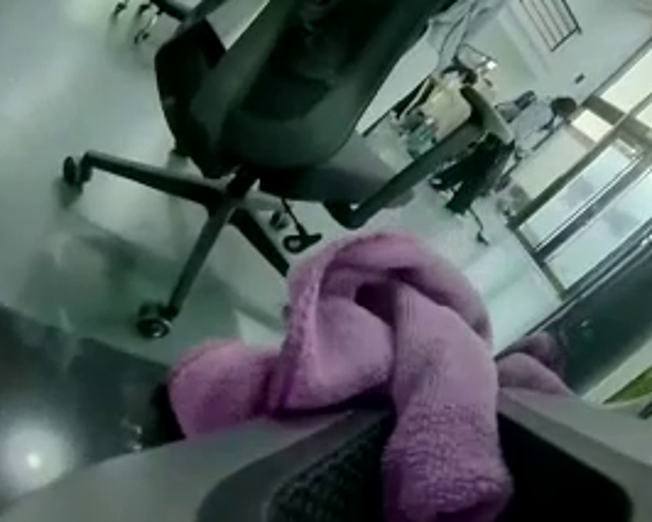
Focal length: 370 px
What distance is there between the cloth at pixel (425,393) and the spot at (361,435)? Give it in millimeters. Estimated: 19 mm.
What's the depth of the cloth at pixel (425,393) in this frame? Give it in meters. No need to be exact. The camera is 0.09 m from the cloth at pixel (425,393).
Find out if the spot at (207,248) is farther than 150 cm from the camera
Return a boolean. False
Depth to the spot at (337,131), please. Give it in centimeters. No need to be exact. It's roughly 53 cm from the lens.
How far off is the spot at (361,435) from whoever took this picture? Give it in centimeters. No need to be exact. Roughly 9 cm.
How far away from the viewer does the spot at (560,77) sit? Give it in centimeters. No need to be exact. Its depth is about 451 cm.
